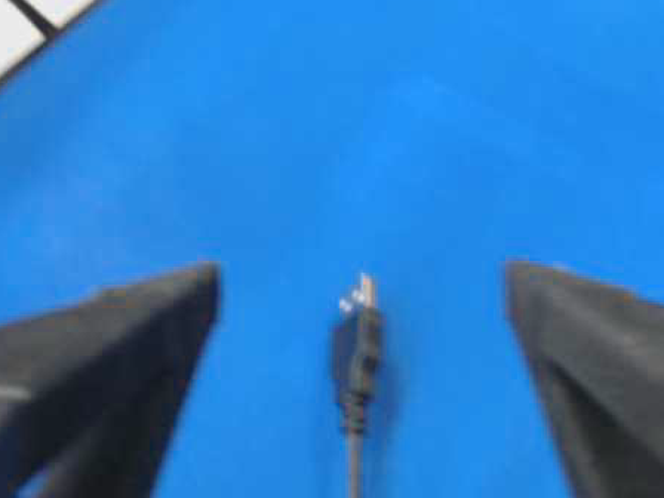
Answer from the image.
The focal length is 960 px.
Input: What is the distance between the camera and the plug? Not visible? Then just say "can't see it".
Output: Around 25.7 centimetres.
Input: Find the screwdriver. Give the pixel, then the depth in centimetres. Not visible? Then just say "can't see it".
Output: can't see it
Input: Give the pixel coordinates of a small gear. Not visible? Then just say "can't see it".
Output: can't see it
